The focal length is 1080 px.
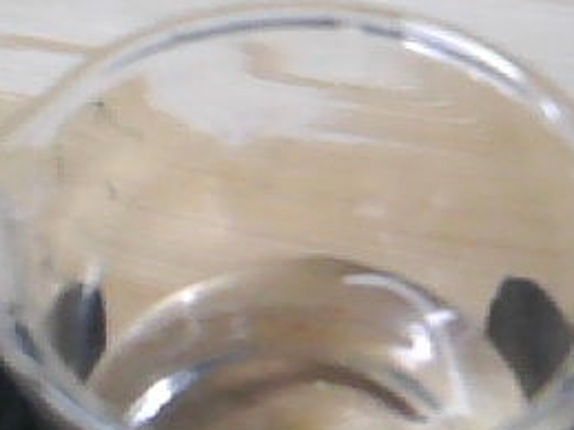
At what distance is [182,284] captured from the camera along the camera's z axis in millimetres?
170

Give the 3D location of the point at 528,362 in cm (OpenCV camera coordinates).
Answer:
(2.3, 1.4, 10.5)

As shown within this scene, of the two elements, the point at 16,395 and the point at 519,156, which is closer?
the point at 16,395

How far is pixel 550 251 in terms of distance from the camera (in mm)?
162

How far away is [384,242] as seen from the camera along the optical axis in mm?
174

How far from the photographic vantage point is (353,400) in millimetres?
147

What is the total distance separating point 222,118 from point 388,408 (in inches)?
2.81

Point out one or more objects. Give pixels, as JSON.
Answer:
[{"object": "glass beaker", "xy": [313, 311]}]

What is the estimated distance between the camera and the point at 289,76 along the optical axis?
0.20 metres

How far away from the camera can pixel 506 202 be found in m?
0.17

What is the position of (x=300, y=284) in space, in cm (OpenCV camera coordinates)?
(0.2, 1.0, 16.8)

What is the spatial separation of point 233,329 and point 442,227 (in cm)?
3.8

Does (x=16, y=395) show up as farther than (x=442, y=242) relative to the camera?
No

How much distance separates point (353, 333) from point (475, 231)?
2.8cm

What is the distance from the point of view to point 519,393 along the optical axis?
0.11 meters

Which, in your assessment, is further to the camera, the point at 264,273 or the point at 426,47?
the point at 426,47

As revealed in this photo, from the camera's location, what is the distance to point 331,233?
17.6 centimetres
